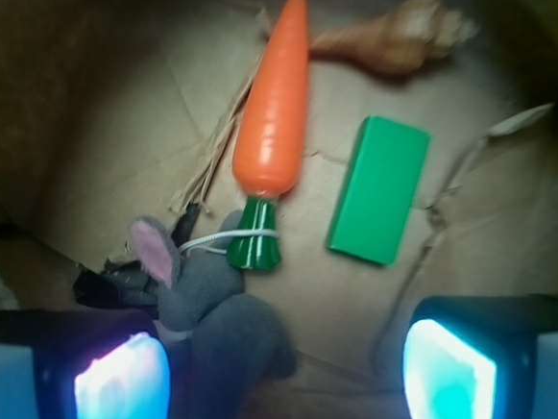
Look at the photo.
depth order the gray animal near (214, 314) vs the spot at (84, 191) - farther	The spot at (84, 191).
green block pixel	(379, 188)
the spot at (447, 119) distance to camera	16 cm.
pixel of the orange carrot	(275, 102)
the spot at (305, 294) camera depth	15 cm.
